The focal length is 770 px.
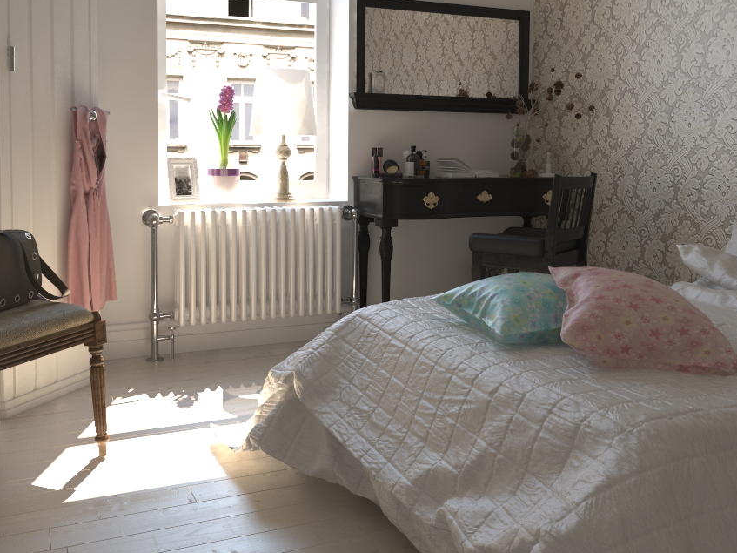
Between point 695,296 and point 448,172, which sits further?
point 448,172

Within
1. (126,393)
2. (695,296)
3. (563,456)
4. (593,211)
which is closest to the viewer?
(563,456)

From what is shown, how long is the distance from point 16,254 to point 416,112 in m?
2.33

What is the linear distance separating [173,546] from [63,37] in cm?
194

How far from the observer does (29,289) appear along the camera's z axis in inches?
90.2

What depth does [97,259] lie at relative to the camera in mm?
3040

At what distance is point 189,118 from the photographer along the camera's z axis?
3.74m

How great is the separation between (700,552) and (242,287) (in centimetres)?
261

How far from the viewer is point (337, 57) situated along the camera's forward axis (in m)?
3.91

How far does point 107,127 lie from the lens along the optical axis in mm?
3347

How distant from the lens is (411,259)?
4102 millimetres

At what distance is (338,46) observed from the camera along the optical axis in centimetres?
388

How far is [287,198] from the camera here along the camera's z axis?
12.5 ft

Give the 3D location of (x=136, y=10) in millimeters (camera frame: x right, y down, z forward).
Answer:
(-1044, -1188, 3316)

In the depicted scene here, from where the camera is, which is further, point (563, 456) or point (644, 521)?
point (563, 456)

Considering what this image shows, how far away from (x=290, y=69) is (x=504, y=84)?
1266mm

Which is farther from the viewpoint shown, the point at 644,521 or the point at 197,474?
the point at 197,474

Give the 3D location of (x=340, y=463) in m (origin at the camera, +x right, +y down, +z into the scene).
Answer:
(-0.07, 0.49, 2.08)

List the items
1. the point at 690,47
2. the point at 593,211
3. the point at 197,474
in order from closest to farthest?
the point at 197,474 < the point at 690,47 < the point at 593,211

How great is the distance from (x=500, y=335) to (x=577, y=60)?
2627mm

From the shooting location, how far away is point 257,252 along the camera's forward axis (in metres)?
3.65

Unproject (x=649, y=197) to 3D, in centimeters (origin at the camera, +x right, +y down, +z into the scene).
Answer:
(129, -37, 356)

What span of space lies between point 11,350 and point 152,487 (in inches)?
21.6
